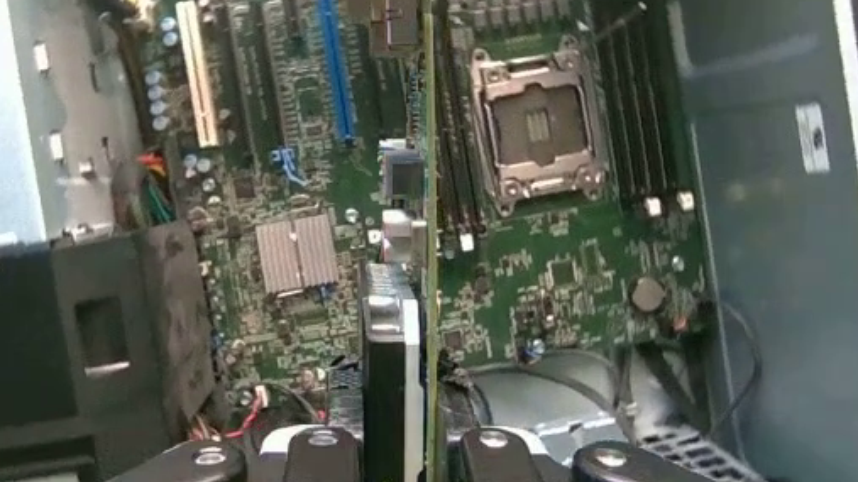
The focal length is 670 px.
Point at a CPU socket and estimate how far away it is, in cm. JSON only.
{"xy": [537, 114], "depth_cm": 40.6}
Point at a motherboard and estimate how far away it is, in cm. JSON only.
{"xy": [571, 235], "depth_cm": 41.0}
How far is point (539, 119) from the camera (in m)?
0.406
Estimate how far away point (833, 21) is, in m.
0.275
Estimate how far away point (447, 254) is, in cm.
40.2
